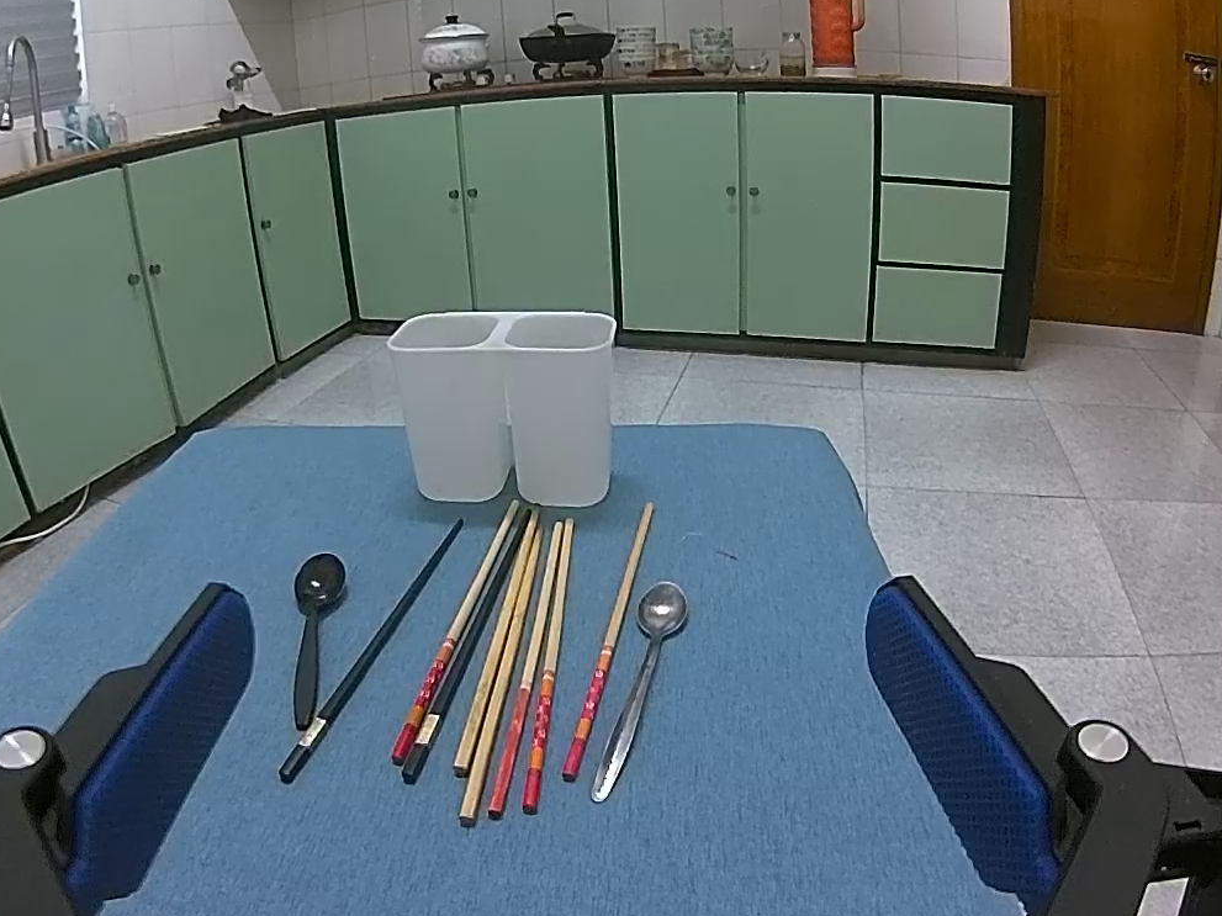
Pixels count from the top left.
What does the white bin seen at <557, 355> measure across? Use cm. 6.7 centimeters
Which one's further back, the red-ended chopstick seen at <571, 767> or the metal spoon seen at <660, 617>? the metal spoon
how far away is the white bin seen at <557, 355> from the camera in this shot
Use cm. 47.1 centimeters
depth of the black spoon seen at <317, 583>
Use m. 0.429 meters
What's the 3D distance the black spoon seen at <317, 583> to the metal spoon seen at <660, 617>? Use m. 0.204 meters
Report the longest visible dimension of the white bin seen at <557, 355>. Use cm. 13.7 centimeters
